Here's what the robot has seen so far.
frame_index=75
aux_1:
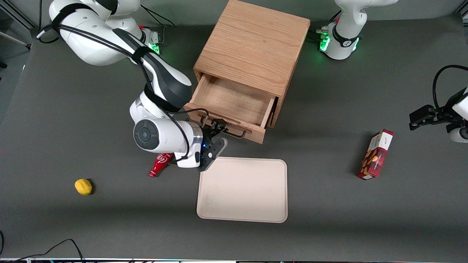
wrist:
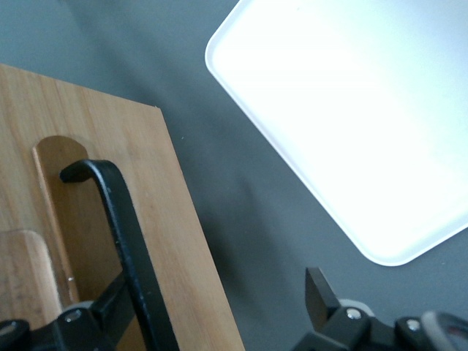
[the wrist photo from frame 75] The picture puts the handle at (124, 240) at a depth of 119 mm.
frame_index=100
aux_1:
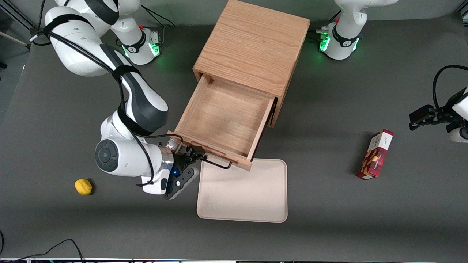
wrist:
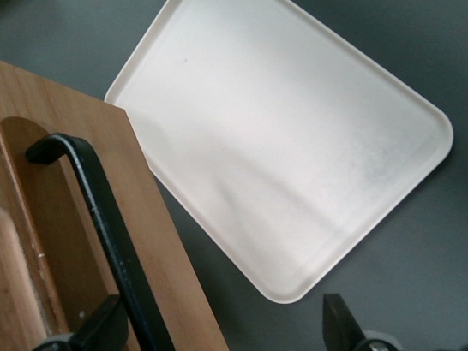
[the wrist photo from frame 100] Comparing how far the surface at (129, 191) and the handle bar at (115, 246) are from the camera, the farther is the surface at (129, 191).
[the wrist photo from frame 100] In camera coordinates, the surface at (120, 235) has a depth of 152 mm.
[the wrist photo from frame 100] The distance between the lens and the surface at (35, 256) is 157 mm.
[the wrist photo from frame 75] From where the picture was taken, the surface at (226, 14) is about 404 mm away.
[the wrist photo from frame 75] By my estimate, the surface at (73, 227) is 160 mm from the camera.
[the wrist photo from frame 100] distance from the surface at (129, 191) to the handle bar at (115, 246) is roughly 93 mm
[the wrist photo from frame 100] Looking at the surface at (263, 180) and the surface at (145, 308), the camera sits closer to the surface at (145, 308).
